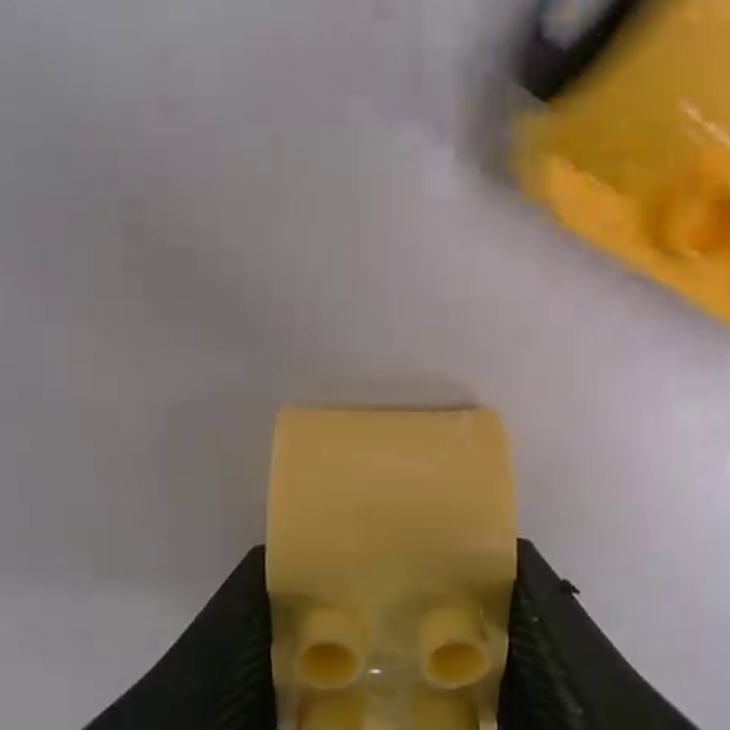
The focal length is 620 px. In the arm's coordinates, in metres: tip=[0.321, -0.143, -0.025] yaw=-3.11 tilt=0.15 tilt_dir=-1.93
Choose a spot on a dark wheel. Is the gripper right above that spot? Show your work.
Dark wheel: at (586, 27)
Going straight down, the gripper lands at: (388, 580)
Offset right in the picture ≈ 0.019 m
Offset up in the picture ≈ 0.074 m
Picture right, in the arm's axes = (cos(yaw), sin(yaw)) = (cos(-3.11), sin(-3.11)) = (-1.000, -0.032)
Picture up, in the arm's axes = (-sin(yaw), cos(yaw)) = (0.032, -1.000)
Move = offset right × picture right + offset up × picture up = 0.019 × (-1.000, -0.032) + 0.074 × (0.032, -1.000) = (-0.017, -0.075) m
Goal = tip + move = (0.321, -0.143) + (-0.017, -0.075) = (0.304, -0.218) m
Distance to move = √((-0.017)² + (-0.075)²) = 0.077 m
Lined up (within 0.02 m)? 0.077 ≥ 0.02, so no
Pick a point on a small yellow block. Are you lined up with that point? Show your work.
Small yellow block: at (388, 509)
Going straight down, the gripper lands at: (388, 580)
Offset right in the picture ≈ 0.000 m
Offset up in the picture ≈ 0.021 m
Picture right, in the arm's axes = (cos(yaw), sin(yaw)) = (cos(-3.11), sin(-3.11)) = (-1.000, -0.032)
Picture up, in the arm's axes = (-sin(yaw), cos(yaw)) = (0.032, -1.000)
Move = offset right × picture right + offset up × picture up = 0.000 × (-1.000, -0.032) + 0.021 × (0.032, -1.000) = (0.001, -0.021) m
Goal = tip + move = (0.321, -0.143) + (0.001, -0.021) = (0.322, -0.164) m
Distance to move = √(0.001² + (-0.021)²) = 0.021 m
Lined up (within 0.02 m)? 0.021 ≥ 0.02, so no
